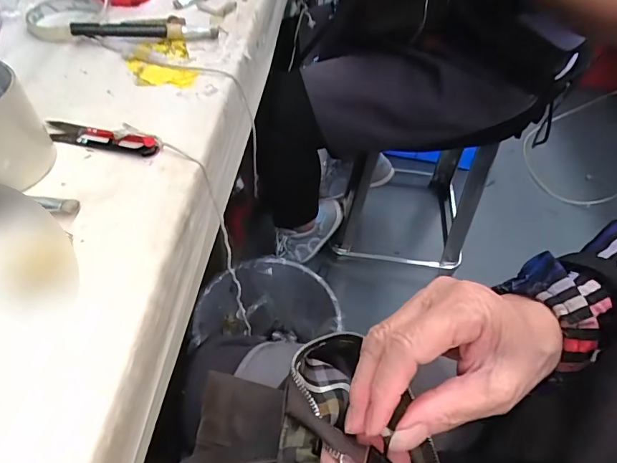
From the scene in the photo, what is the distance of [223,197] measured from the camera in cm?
41.9

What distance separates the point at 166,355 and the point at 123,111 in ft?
0.720

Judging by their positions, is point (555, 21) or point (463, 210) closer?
point (555, 21)

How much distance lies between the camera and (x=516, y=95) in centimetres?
68.8

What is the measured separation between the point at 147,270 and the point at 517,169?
1.274m

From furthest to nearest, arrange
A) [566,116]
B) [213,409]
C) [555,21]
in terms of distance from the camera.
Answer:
[566,116] > [555,21] > [213,409]

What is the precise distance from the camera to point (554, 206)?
4.273 ft

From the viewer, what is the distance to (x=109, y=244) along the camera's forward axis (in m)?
0.316

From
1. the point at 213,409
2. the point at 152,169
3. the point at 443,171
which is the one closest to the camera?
the point at 213,409

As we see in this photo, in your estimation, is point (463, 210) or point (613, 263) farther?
point (463, 210)

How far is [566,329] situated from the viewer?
236 mm

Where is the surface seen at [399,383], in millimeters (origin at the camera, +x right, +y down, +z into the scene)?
(41, 68, 199)

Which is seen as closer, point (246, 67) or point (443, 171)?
point (246, 67)

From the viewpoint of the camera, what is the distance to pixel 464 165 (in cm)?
127.4

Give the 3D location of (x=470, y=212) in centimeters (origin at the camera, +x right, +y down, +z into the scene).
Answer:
(36.8, -4.3, 101.6)

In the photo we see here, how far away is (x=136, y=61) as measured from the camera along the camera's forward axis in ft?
1.460

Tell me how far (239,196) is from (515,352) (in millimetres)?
564

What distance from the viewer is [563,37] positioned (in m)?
0.628

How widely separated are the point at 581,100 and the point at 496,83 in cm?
92.2

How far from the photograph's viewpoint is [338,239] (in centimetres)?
105.6

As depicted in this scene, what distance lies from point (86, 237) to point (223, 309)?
0.519 meters

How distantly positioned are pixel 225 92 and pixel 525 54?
17.90 inches

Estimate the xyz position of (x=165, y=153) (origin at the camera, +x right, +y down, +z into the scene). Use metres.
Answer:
(-0.119, -0.066, 0.374)
